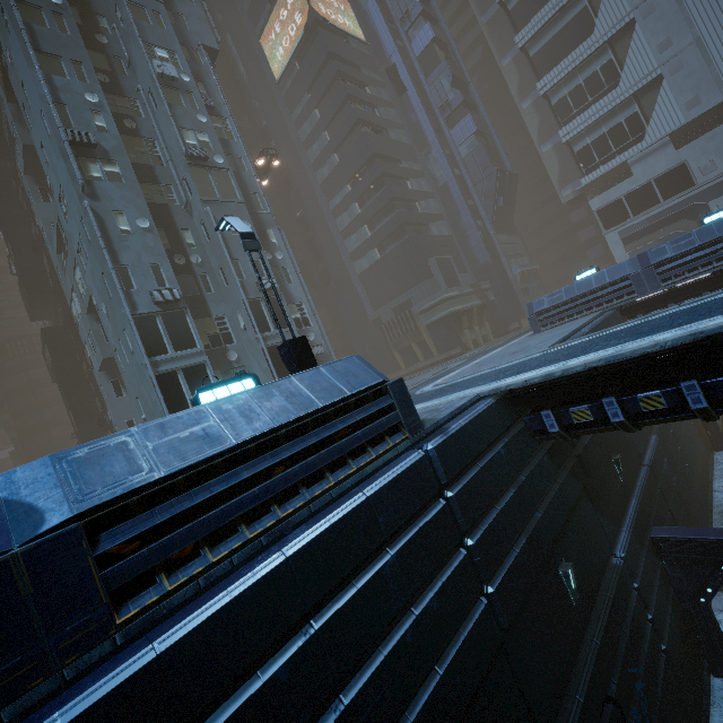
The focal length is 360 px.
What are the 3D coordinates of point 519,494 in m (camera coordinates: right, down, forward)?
(3.54, 2.98, 8.12)

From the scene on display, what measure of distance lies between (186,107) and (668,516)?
1314 inches

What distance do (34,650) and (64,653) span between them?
246mm

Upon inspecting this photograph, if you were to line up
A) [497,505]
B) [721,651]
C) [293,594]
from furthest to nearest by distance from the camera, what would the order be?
[721,651]
[497,505]
[293,594]

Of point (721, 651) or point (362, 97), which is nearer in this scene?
point (721, 651)

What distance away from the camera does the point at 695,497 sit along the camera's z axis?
18.5m

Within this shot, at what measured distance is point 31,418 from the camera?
2003 inches

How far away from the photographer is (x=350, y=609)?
15.7 feet

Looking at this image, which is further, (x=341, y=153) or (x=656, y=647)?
(x=341, y=153)

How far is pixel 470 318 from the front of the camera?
38812 mm

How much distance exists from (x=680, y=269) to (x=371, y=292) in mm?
29127

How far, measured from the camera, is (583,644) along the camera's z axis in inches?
329

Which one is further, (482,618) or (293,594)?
(482,618)

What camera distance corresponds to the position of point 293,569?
14.7 feet

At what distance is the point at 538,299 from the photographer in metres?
22.3

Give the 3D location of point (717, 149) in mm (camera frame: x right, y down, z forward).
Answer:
(32074, -19061, 32531)

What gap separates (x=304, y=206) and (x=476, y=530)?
42.2 metres

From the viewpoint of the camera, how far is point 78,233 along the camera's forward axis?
19.0 metres

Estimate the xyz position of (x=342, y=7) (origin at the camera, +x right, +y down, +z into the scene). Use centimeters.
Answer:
(-223, -4234, 4322)

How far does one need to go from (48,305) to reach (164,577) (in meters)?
37.6

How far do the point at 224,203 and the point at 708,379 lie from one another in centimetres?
2414

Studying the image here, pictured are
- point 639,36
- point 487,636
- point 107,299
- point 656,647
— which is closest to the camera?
point 487,636

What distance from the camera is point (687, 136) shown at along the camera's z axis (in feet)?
117
